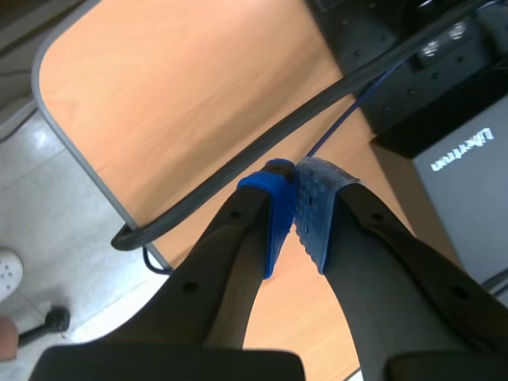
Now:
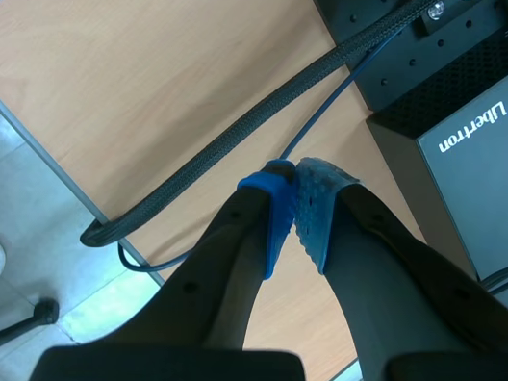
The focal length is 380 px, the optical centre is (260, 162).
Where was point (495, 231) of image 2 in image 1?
[485, 244]
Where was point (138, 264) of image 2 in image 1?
[161, 267]
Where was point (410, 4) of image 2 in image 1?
[408, 42]
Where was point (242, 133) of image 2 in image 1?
[260, 151]
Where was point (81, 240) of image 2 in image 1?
[112, 244]
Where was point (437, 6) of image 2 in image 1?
[432, 44]
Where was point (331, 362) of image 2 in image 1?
[336, 369]
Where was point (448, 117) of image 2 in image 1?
[441, 140]
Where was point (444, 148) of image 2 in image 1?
[437, 168]
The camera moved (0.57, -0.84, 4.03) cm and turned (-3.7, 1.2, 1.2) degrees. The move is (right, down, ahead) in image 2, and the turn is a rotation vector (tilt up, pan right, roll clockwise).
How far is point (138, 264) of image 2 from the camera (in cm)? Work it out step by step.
In image 1: (161, 267)
Lens distortion: small
Without the rotation = (161, 267) rotated by (3.7, -1.2, -1.2) degrees = (156, 244)
Shift in y = 244 - 264 = -20 px
Pixels from centre = 244 - 162 = 82 px
Depth = (focal length × move down - pixels from centre × move ahead) / shift = (380 × (-0.84) - 82 × 4.03) / (-20) = (-319.2 - 330.46) / (-20) = -649.66 / (-20) = 32.5 cm
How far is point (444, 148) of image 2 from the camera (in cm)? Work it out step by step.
In image 1: (437, 168)
Lens distortion: small
Without the rotation = (437, 168) rotated by (3.7, -1.2, -1.2) degrees = (427, 140)
Shift in x = 427 - 444 = -17 px
Pixels from centre = 427 - 260 = 167 px
Depth = (focal length × move right - pixels from centre × move ahead) / shift = (380 × 0.57 - 167 × 4.03) / (-17) = (216.6 - 673.01) / (-17) = -456.41 / (-17) = 26.8 cm
